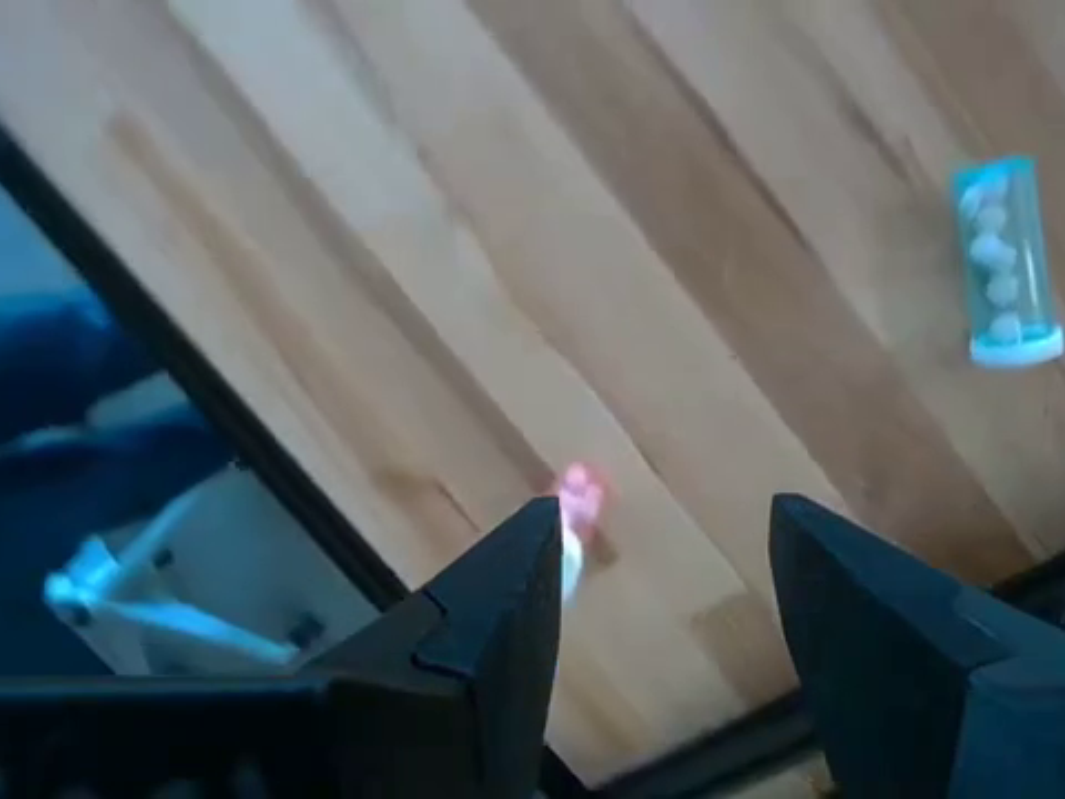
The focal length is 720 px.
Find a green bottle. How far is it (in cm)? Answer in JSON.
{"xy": [1003, 260], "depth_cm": 22.9}
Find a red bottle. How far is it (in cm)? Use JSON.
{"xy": [580, 504], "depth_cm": 29.9}
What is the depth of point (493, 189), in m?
0.267
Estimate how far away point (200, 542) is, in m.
1.335
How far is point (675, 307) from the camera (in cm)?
26.9
